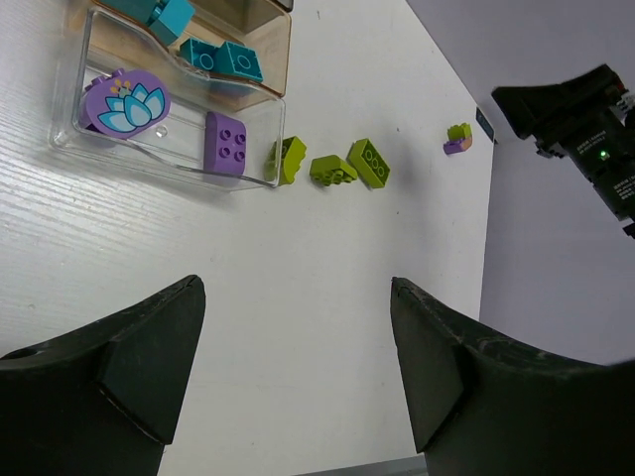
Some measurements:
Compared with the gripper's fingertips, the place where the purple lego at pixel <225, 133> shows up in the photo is higher.
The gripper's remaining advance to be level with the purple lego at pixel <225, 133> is 21 centimetres.
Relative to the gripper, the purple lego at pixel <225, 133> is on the left.
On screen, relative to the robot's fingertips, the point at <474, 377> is lower.
